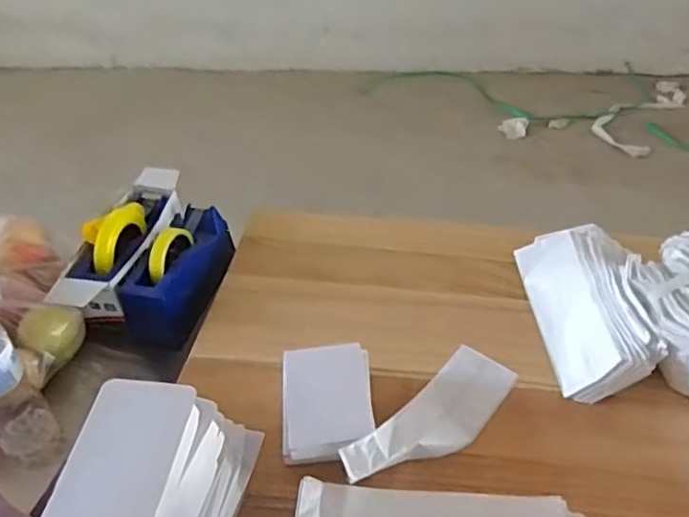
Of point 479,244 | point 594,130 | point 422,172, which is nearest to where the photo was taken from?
point 479,244

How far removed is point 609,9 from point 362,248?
190.0 cm

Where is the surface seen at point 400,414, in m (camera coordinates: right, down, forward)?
(0.059, 0.163, 0.661)

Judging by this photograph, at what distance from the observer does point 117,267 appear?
2.815 feet

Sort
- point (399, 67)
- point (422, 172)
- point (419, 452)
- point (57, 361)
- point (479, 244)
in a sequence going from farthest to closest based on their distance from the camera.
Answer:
point (399, 67) > point (422, 172) > point (479, 244) > point (57, 361) > point (419, 452)

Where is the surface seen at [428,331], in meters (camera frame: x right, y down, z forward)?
(0.112, 0.097, 0.837)

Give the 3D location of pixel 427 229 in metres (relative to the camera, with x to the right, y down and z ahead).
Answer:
(0.123, -0.043, 0.930)

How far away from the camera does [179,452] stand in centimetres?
51.0

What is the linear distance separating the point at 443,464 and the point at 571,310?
253 mm

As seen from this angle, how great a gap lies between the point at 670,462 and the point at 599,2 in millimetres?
2102

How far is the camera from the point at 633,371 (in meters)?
0.682

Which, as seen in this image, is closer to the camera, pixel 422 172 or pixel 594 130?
pixel 422 172

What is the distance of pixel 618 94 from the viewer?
2.221m

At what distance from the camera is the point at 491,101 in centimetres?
222.6

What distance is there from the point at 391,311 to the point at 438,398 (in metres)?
0.194

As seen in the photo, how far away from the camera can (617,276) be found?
0.754m

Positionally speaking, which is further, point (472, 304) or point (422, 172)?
point (422, 172)

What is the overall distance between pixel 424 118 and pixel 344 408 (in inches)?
62.81

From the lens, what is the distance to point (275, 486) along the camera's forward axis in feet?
2.147

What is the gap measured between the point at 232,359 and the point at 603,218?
1.151 metres

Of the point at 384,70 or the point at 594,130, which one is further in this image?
the point at 384,70

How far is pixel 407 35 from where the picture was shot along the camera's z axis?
8.355 feet

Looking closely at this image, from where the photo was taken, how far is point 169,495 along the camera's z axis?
487 millimetres
